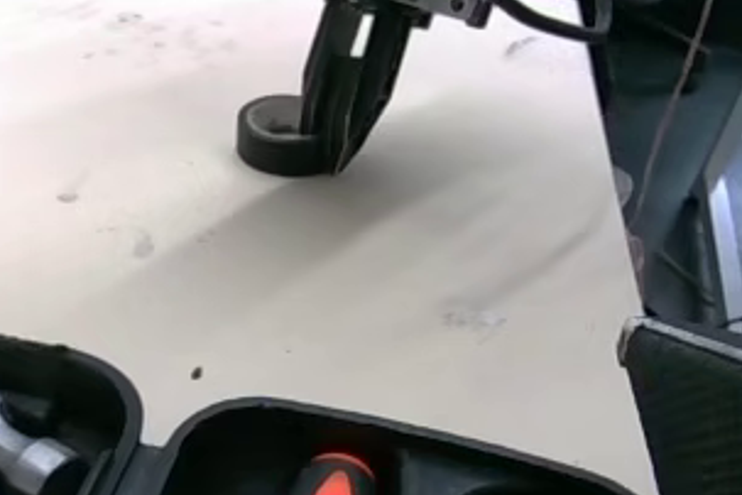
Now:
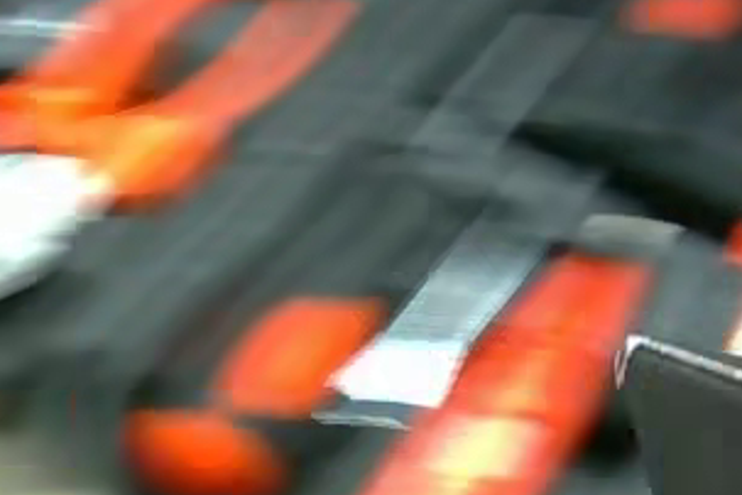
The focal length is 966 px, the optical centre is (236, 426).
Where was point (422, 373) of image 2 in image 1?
out of view
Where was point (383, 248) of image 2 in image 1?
out of view
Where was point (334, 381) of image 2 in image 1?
out of view
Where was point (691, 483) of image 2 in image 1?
on the gripper
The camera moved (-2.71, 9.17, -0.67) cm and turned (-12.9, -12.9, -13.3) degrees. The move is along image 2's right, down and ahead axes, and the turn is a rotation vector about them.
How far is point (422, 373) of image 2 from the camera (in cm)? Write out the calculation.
Match in image 1: out of view, so can't triangulate
Depth ≈ 18.9 cm
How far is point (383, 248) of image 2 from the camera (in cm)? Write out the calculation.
Match in image 1: out of view, so can't triangulate
Depth ≈ 20.7 cm
